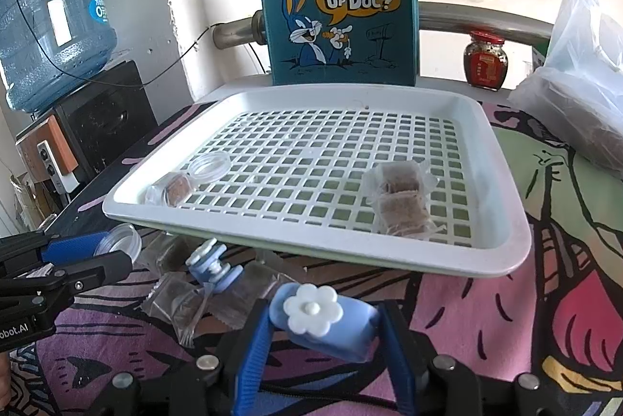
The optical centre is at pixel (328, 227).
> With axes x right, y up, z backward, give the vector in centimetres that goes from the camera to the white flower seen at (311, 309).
(-0.5, -2.9, -10.6)
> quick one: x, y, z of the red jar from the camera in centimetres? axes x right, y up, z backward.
(26.6, 28.2, -37.9)
